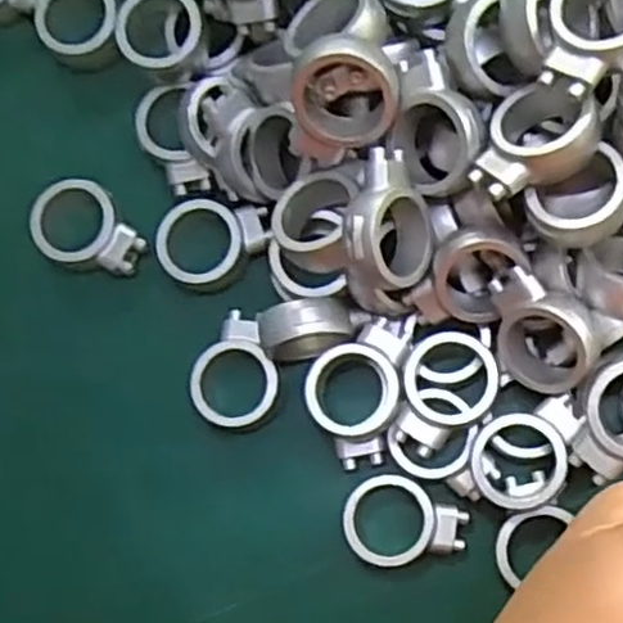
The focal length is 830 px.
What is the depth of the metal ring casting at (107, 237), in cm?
25.1
